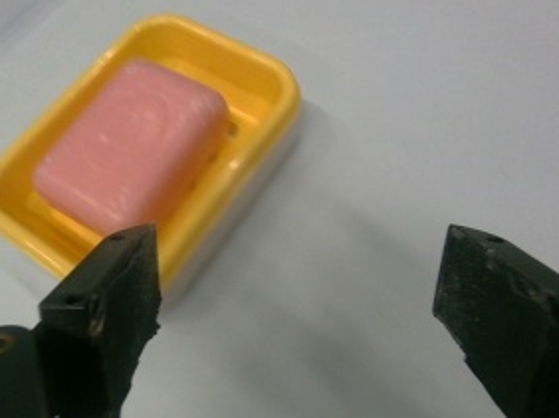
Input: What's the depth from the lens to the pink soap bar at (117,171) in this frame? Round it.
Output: The pink soap bar at (117,171) sits about 17 cm away.
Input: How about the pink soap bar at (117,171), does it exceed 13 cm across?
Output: nope
